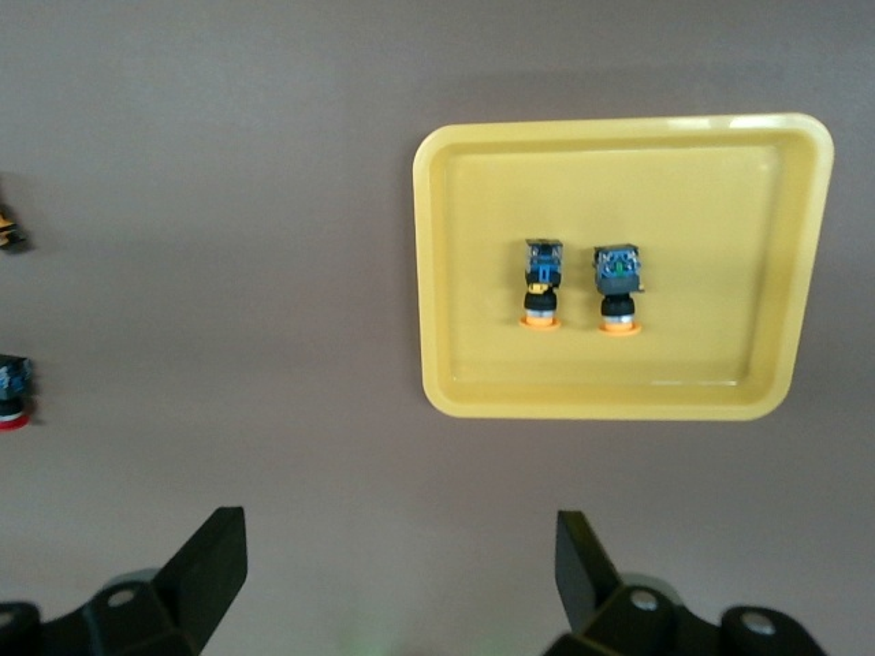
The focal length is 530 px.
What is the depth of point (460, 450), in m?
0.55
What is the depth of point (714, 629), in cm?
10.3
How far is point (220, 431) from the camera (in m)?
0.57
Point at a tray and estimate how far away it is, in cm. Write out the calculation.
Position in the image: (718, 197)
Edges: (419, 277), (812, 265)
Apparent span = sqrt((812 - 419)^2 + (277 - 265)^2) = 393 px
Physical span ≈ 33.0 cm
Distance = focal length * physical span / apparent span = 530 * 33.0 / 393 = 44.5 cm
